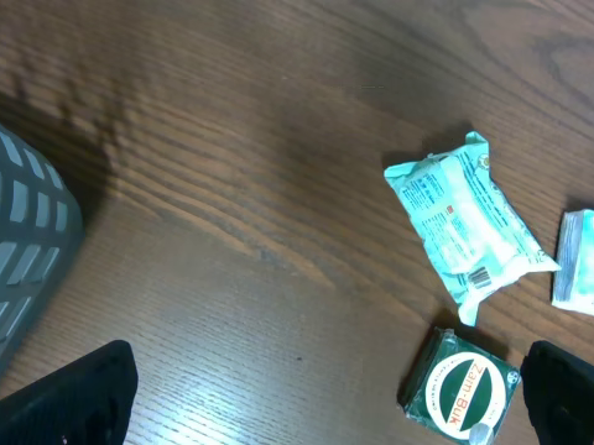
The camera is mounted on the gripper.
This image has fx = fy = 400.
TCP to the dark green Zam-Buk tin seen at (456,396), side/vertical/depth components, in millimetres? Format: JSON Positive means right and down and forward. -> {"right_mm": 87, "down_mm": 149, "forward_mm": 118}
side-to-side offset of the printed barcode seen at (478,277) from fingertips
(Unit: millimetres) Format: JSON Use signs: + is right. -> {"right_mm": 104}
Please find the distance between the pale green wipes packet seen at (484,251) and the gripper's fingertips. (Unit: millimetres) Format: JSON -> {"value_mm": 207}
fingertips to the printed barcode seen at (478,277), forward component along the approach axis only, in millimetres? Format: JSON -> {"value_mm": 158}
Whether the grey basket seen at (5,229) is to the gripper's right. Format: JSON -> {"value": false}
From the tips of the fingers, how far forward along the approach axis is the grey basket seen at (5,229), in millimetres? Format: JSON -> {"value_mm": 89}
